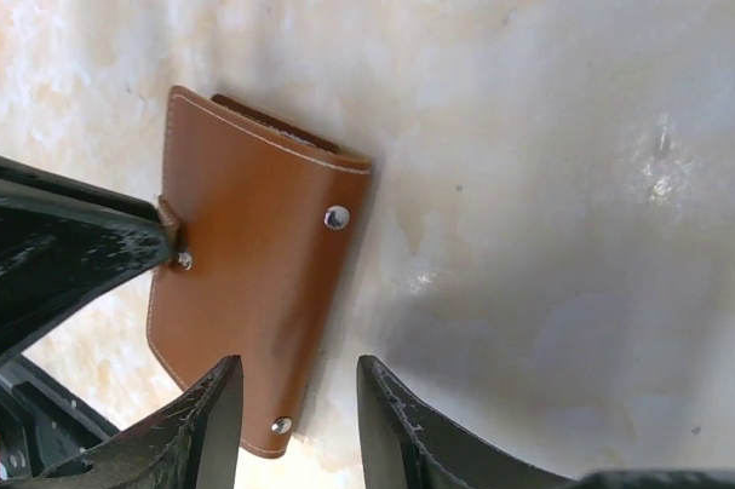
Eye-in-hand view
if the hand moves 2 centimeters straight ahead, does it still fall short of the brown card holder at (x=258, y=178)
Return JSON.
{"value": true}
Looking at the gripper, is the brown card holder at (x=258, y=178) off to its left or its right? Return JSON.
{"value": "left"}
